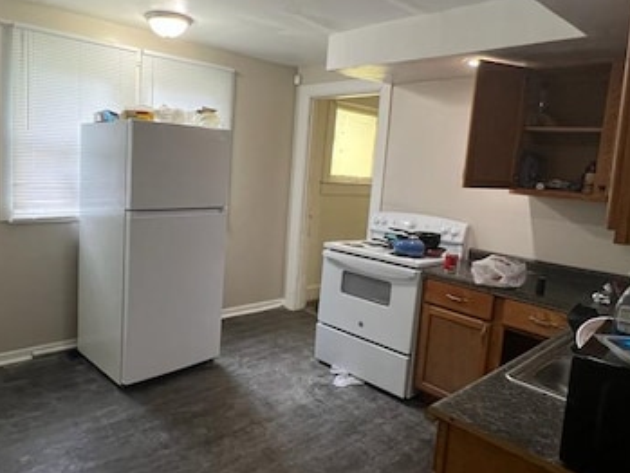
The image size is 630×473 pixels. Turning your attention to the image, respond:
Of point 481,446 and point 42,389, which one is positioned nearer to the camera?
point 481,446

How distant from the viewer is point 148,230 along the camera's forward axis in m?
2.72

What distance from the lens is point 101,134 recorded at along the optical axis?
2.78 m

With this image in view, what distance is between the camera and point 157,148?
2687mm

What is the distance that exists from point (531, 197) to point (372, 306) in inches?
45.8

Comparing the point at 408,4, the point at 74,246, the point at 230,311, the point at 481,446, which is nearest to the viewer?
the point at 481,446

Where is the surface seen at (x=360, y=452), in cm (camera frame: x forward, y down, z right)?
(253, 106, 20)

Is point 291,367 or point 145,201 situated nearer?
point 145,201

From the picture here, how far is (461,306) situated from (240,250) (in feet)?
6.84

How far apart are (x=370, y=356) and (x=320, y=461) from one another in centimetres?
90

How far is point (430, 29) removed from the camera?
8.97 feet

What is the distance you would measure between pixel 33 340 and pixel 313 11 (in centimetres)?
271

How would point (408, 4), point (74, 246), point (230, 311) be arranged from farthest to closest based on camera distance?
point (230, 311) → point (74, 246) → point (408, 4)

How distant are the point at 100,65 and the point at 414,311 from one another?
2.55m

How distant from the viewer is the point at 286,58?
13.3ft

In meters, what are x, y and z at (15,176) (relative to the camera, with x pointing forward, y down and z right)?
(2.81, -0.38, -1.87)

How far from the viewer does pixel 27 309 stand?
3.00 metres

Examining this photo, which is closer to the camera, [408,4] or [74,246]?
[408,4]

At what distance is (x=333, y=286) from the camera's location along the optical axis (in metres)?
3.38

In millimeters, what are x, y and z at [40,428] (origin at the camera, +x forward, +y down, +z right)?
(2338, 965, -1387)

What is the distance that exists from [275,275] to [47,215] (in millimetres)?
2224

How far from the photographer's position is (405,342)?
3.04 meters

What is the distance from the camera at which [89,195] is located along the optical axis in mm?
2934
